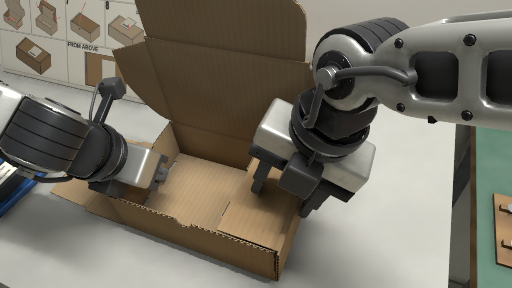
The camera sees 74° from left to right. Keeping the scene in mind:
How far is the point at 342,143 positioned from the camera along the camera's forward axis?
0.29 meters

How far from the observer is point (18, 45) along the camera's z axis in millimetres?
764

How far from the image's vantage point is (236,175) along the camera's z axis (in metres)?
0.54

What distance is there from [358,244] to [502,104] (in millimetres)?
308

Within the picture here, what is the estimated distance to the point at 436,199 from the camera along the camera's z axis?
48.6cm

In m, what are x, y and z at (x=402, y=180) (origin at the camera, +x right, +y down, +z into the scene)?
(0.219, 0.055, 0.513)

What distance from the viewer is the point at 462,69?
0.17 metres

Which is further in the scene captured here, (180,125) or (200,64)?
(180,125)

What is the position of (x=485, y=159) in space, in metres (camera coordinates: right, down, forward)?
(0.355, 0.024, 0.530)

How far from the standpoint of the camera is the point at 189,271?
43.7 centimetres

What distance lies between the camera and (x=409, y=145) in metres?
0.56

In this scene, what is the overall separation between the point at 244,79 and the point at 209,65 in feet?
0.15

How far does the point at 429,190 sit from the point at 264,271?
0.27 metres

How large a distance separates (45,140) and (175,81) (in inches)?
7.35

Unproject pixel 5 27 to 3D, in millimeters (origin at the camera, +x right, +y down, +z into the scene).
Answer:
(-559, -260, 765)

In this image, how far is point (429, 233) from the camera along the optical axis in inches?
17.74

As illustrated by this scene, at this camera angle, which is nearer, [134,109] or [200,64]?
[200,64]

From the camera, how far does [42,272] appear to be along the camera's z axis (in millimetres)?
450

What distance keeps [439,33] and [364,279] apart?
32.6 cm

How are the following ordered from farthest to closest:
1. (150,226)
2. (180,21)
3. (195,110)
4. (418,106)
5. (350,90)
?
(195,110) > (150,226) > (180,21) > (350,90) > (418,106)

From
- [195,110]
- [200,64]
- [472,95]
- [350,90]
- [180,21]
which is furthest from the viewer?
[195,110]

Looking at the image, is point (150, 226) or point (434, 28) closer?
point (434, 28)

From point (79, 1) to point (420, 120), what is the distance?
0.68 meters
